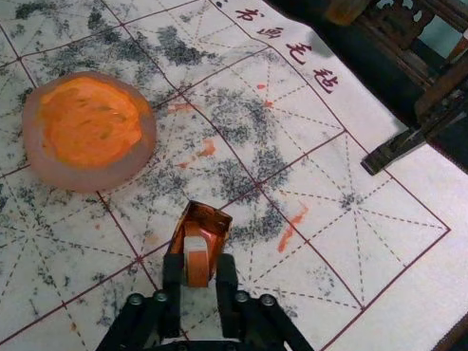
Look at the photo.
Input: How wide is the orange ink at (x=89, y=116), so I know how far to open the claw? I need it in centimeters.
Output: 7.8cm
